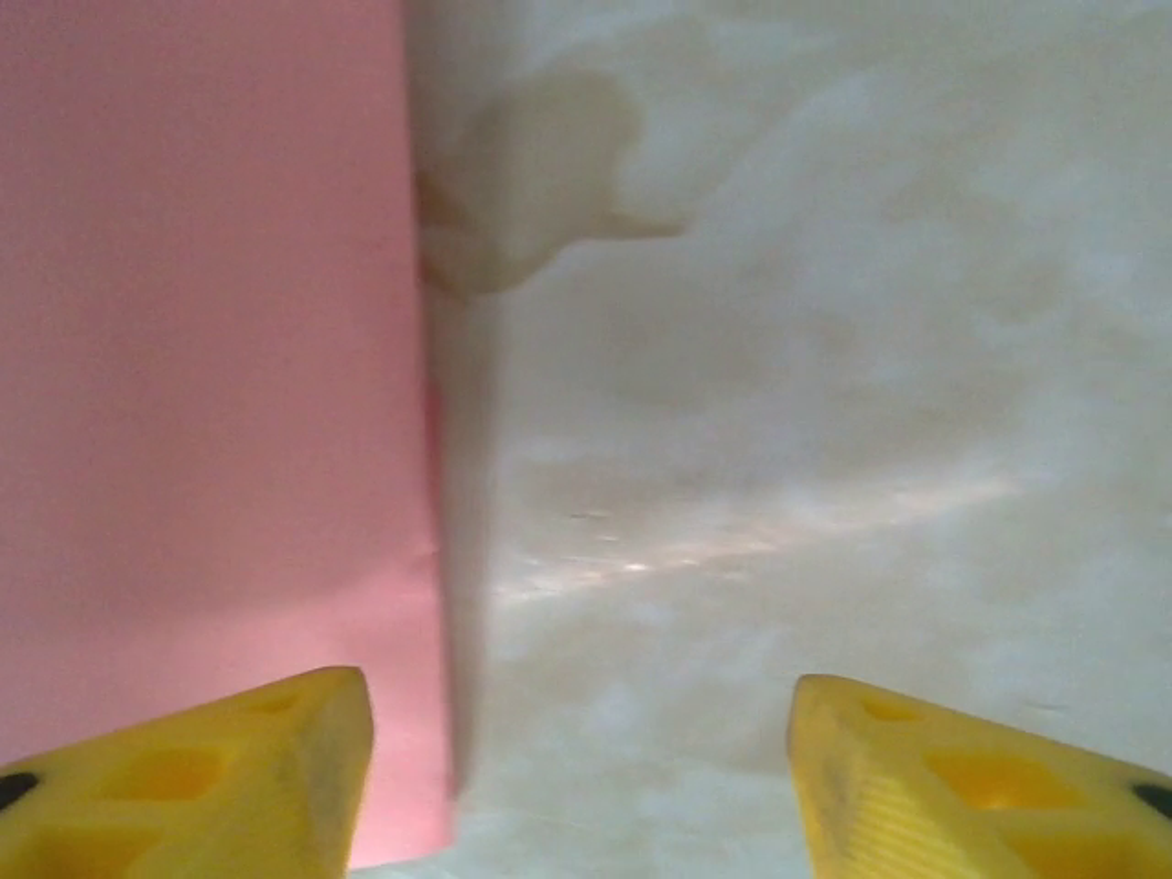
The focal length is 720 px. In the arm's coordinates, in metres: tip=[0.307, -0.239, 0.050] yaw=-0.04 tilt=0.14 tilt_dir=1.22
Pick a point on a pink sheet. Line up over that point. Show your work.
Pink sheet: pixel (217, 531)
Where the gripper would land: (570, 572)
Error right in the image ~ -0.062 m
Error up in the image ~ 0.008 m
Image right, in the arm's axes = (cos(yaw), sin(yaw)) = (cos(-0.04), sin(-0.04)) = (0.999, -0.040)
Image up, in the arm's axes = (-sin(yaw), cos(yaw)) = (0.040, 0.999)
Move = error right * image right + error up * image up = -0.062 * (0.999, -0.040) + 0.008 * (0.040, 0.999) = (-0.062, 0.010) m
Target = tip + move = (0.307, -0.239) + (-0.062, 0.010) = (0.245, -0.229) m
Distance to move = sqrt((-0.062)**2 + 0.010**2) = 0.063 m
Lined up to begin with (within 0.02 m)? 0.063 >= 0.02, so no
